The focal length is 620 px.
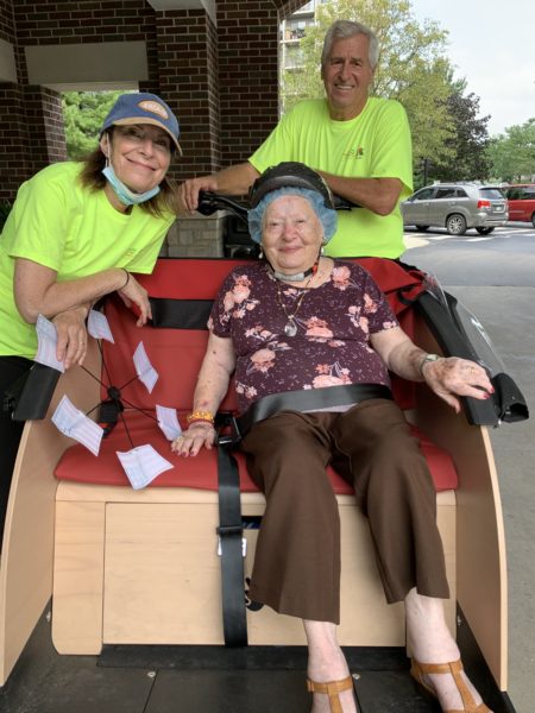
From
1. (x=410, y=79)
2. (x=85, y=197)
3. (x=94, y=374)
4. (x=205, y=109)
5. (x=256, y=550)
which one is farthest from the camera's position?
(x=410, y=79)

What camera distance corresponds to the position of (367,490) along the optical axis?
155 centimetres

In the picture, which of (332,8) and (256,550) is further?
(332,8)

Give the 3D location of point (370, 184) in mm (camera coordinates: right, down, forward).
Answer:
(361, -603, 2189)

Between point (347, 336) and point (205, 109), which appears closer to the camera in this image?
point (347, 336)

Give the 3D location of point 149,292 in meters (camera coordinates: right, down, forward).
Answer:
(-0.43, -0.23, 2.26)

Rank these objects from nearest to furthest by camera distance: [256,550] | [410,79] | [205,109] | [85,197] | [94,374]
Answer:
[256,550]
[85,197]
[94,374]
[205,109]
[410,79]

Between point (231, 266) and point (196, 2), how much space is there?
188 inches

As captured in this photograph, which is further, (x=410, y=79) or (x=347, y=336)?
(x=410, y=79)

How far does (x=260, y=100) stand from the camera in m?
6.88

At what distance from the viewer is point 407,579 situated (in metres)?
1.51

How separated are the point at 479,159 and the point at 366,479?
32948 mm

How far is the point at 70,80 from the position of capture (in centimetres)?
689

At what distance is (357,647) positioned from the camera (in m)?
1.73

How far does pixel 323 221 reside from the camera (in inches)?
79.6

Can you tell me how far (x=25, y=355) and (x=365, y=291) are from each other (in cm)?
108

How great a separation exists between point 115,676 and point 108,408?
33.4 inches

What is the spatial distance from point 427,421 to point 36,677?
136cm

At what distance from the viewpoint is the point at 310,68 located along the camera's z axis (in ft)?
66.9

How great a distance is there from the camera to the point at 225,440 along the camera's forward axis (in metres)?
1.81

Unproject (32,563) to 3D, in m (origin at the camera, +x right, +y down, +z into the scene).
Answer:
(-0.61, 0.54, 1.63)

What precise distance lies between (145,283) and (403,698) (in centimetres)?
154

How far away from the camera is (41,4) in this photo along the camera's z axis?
6750 millimetres
